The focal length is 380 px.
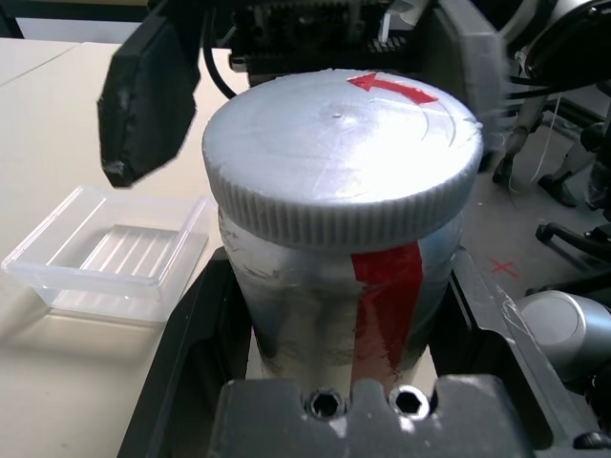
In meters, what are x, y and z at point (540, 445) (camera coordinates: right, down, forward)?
(0.042, 0.039, 0.068)

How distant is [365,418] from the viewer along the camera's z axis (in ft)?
0.205

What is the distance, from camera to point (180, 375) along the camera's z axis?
76 millimetres

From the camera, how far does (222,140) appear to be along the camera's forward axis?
0.242 ft

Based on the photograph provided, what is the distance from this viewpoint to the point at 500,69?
0.097 metres

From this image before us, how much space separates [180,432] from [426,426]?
0.153 ft

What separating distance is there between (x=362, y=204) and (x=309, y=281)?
0.020 m

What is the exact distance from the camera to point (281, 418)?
0.207 ft

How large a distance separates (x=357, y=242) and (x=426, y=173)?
17 mm

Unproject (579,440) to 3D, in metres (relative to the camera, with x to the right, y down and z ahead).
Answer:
(0.045, 0.035, 0.063)

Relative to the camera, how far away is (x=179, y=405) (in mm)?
74

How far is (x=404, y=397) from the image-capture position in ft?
0.218

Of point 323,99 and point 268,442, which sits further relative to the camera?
point 323,99

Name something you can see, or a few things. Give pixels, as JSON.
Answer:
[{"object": "box", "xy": [107, 250]}]

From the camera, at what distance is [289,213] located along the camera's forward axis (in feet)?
0.205

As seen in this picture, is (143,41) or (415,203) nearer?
(415,203)

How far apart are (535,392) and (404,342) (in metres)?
0.028
